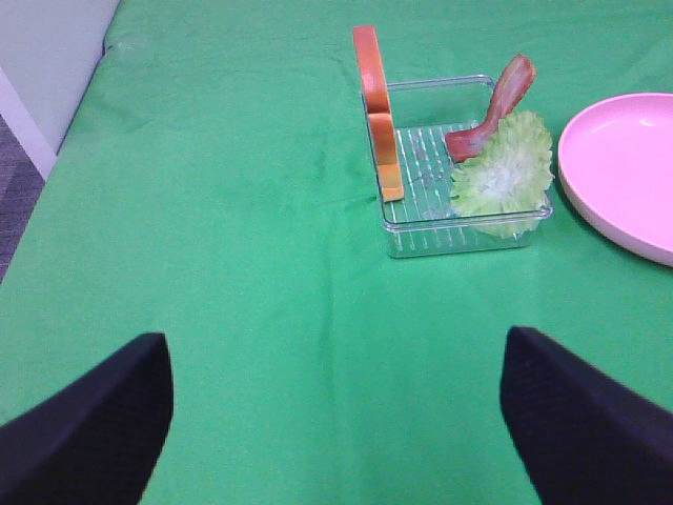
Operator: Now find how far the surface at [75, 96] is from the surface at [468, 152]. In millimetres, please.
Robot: 457 mm
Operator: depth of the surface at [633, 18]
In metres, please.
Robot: 0.676 m
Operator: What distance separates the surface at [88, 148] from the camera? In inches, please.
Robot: 22.1 in
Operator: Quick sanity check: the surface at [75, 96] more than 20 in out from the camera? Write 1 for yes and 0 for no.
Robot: 1
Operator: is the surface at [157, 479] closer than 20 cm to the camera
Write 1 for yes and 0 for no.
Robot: 0
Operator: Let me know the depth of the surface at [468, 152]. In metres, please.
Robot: 0.518 m
